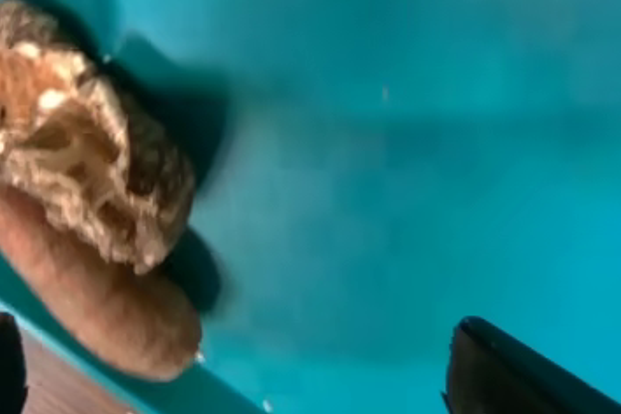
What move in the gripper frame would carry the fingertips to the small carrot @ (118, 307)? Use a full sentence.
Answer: It's 27 mm to the left, 22 mm down and 34 mm forward in the gripper's frame.
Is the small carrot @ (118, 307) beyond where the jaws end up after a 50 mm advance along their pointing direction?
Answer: no
